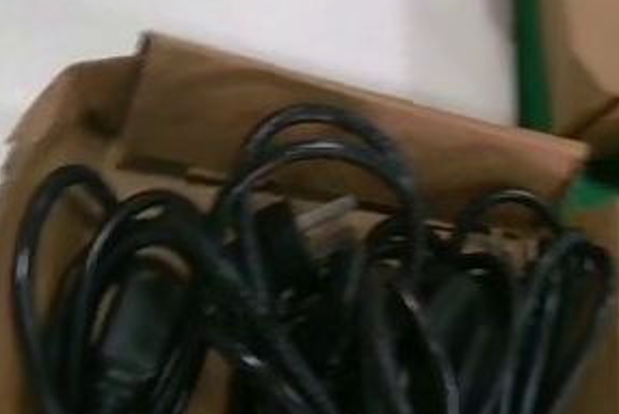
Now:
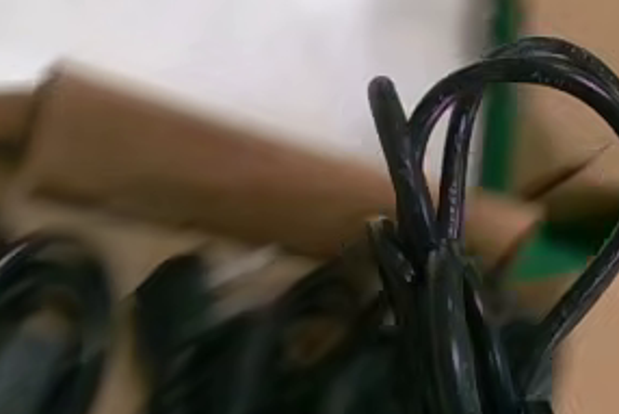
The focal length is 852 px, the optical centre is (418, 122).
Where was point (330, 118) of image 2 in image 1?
[380, 79]
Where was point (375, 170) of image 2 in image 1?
[443, 112]
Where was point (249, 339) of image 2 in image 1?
[349, 273]
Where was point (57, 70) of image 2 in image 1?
[153, 38]
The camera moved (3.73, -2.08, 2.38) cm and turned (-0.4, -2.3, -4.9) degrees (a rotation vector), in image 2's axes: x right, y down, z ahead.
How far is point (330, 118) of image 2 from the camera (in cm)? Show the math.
Same point in image 1: (380, 79)
Lens distortion: small
Without the rotation = (380, 79) rotated by (0.4, 2.3, 4.9) degrees = (418, 71)
Shift in x = 418 - 330 = 88 px
Pixels from centre = 418 - 418 = 0 px
Depth = (focal length × move right - pixels from centre × move ahead) / shift = (852 × 3.73 - 0 × 2.38) / 88 = (3177.96 - 0) / 88 = 3177.96 / 88 = 36.1 cm
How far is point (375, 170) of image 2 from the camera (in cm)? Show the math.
Same point in image 1: (443, 112)
Lens distortion: small
Without the rotation = (443, 112) rotated by (0.4, 2.3, 4.9) degrees = (478, 110)
Shift in x = 478 - 375 = 103 px
Pixels from centre = 478 - 418 = 60 px
Depth = (focal length × move right - pixels from centre × move ahead) / shift = (852 × 3.73 - 60 × 2.38) / 103 = (3177.96 - 142.8) / 103 = 3035.16 / 103 = 29.5 cm
